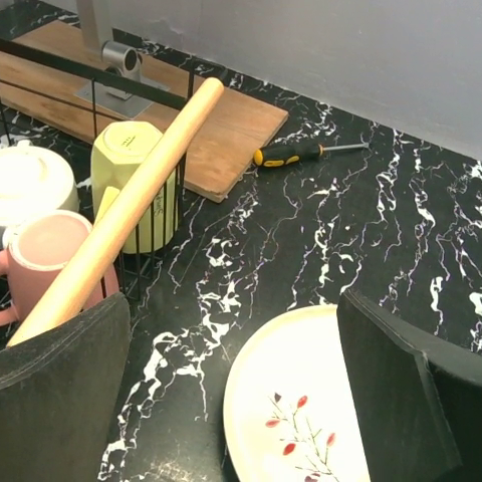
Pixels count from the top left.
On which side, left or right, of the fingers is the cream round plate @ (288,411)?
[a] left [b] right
b
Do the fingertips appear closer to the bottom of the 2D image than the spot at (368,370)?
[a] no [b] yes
a
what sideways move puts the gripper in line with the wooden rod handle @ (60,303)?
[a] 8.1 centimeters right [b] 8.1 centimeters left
b
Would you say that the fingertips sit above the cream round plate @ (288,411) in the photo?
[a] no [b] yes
b
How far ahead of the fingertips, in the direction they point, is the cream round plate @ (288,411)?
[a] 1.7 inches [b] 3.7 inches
a
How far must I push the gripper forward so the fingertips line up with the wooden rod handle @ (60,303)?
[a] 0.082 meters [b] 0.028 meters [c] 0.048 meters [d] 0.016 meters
b
